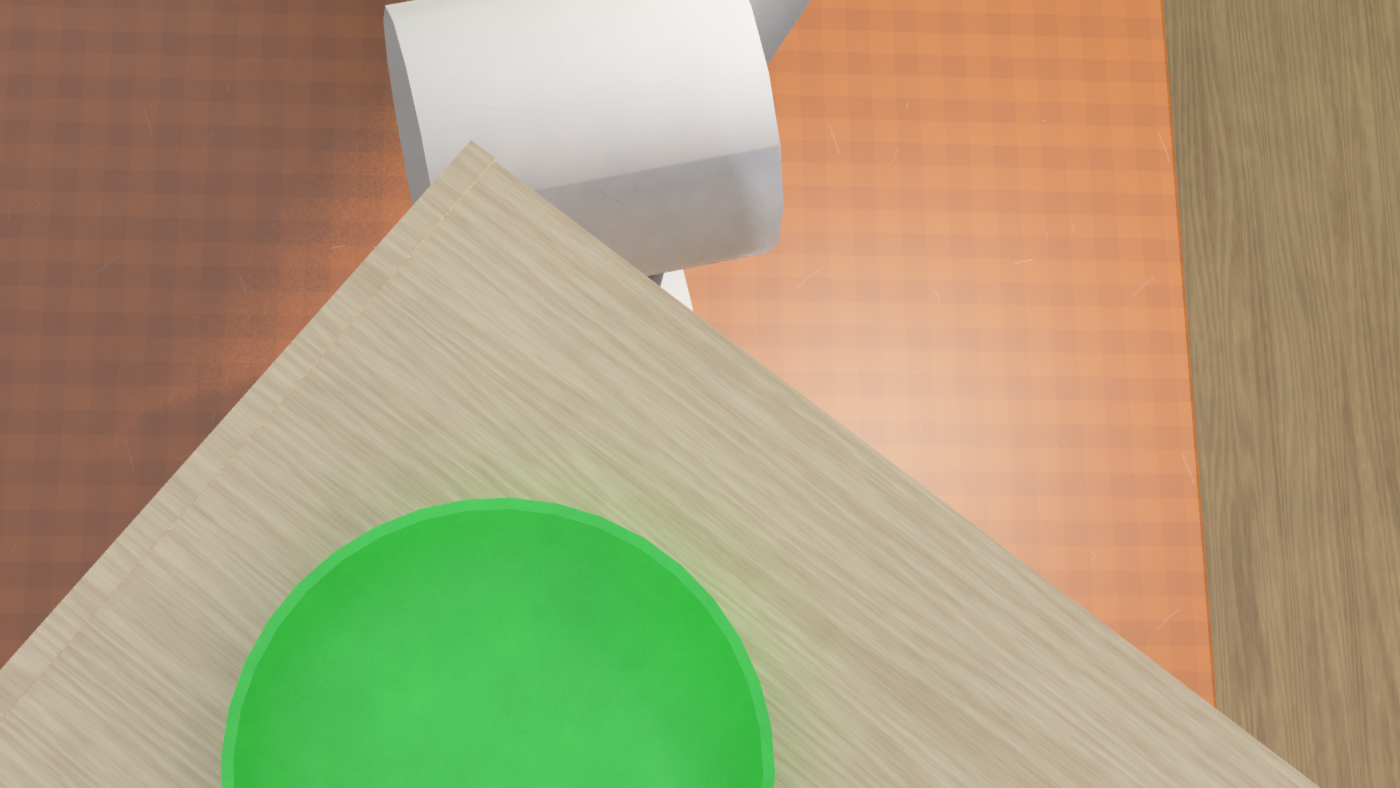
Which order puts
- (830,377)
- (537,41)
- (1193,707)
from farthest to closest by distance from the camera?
1. (830,377)
2. (537,41)
3. (1193,707)

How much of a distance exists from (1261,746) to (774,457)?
0.489 feet

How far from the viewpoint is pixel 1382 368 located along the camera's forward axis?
2212mm

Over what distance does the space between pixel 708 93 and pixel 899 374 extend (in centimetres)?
43.8

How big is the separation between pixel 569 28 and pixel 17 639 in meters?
0.488

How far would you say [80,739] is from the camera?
0.637 meters

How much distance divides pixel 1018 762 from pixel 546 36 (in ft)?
0.966

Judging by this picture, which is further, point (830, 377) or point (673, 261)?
point (830, 377)

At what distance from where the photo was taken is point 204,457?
0.661 m

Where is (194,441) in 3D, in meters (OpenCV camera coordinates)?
(-0.238, 0.022, 1.189)

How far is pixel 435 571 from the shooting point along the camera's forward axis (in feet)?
2.116

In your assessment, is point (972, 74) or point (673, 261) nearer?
point (673, 261)

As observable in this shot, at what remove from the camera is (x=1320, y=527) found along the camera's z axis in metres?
2.162

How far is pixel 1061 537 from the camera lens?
121.7 cm

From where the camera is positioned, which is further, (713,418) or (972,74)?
(972,74)

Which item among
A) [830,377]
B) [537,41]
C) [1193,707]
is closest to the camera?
[1193,707]

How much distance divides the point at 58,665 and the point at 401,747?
3.53 inches

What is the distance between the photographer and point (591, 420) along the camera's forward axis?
675mm

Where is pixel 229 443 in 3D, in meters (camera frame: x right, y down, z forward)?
(-0.123, 0.013, 0.663)

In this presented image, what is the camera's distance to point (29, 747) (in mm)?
635

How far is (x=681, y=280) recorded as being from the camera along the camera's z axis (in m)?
1.055

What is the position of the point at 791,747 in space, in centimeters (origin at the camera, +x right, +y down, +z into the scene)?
(2.4, 9.1, 65.4)

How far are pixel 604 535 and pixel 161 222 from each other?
636 millimetres
